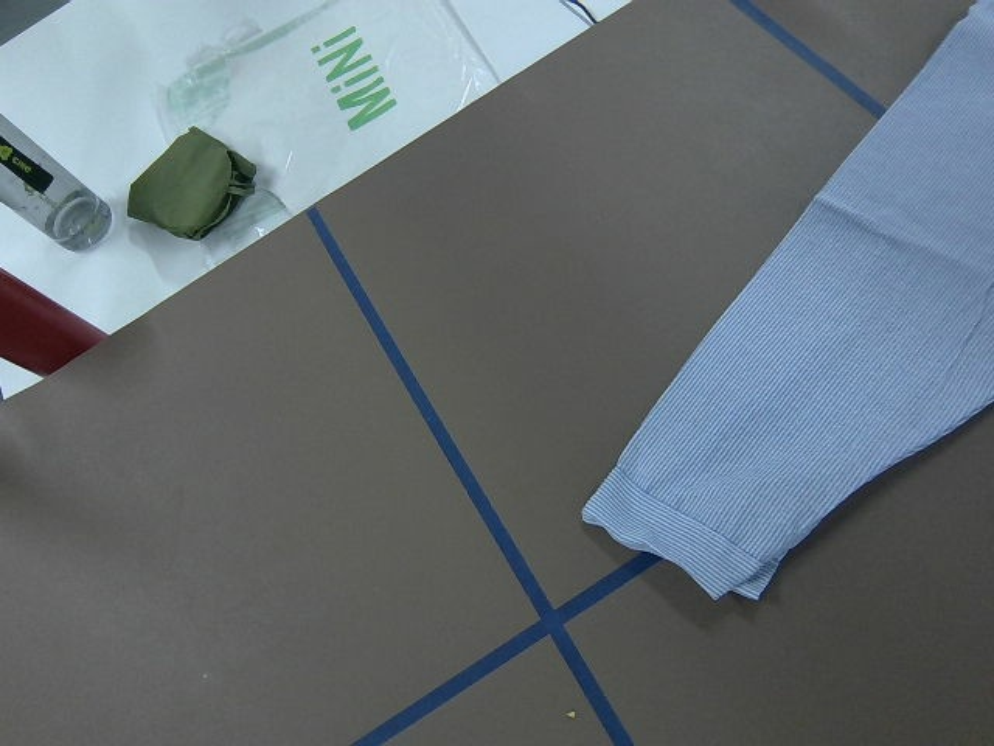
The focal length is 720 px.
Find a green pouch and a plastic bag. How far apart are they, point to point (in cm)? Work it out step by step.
Green pouch: at (187, 179), depth ≈ 75.5 cm
Plastic bag: at (342, 80), depth ≈ 82.0 cm
Gap across the image ≈ 19.8 cm
Depth gap = 82.0 − 75.5 = 6.5 cm
Total distance = √(gap across the image² + depth gap²) = √(19.8² + 6.5²) = 20.8 cm
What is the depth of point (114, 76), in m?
0.918
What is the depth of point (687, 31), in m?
0.604
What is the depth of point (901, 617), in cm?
40.1
